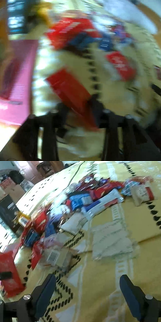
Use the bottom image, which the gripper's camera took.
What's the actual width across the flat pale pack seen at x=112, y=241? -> 64 mm
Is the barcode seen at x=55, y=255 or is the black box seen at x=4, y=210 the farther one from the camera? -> The black box
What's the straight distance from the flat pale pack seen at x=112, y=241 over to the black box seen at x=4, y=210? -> 426 mm
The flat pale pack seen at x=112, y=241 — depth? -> 180 mm
